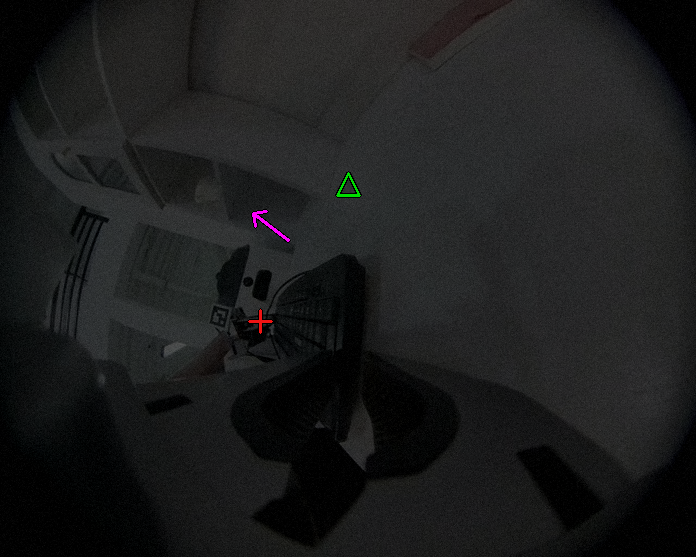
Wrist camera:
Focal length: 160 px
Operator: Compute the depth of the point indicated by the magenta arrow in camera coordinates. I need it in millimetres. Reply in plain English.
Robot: It's roughly 489 mm from the lens.
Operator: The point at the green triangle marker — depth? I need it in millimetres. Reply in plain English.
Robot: That's 263 mm.
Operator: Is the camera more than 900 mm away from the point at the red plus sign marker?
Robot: No.
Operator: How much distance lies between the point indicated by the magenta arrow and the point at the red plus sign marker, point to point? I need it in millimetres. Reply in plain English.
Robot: roughly 351 mm
